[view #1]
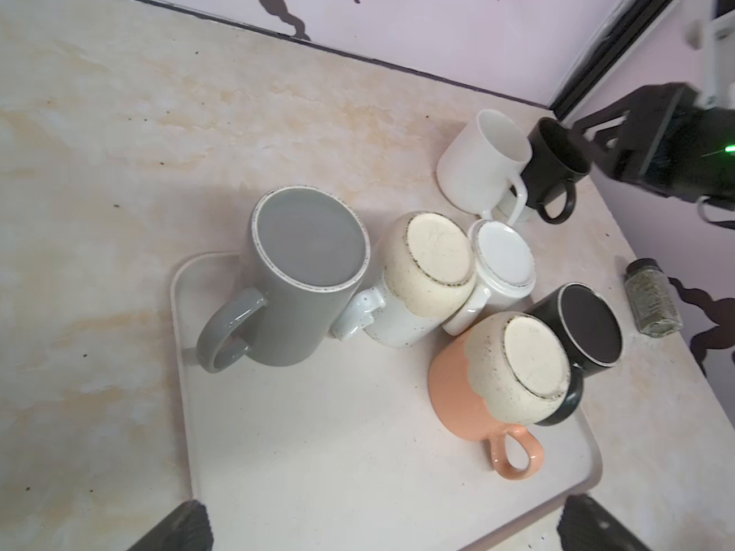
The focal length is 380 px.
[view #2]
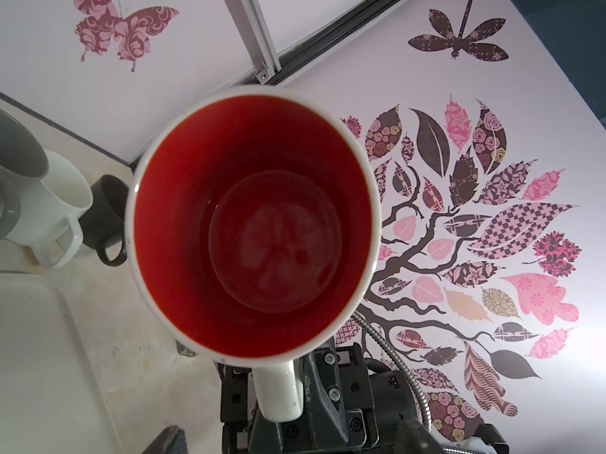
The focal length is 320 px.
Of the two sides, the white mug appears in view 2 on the left.
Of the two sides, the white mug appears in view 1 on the right.
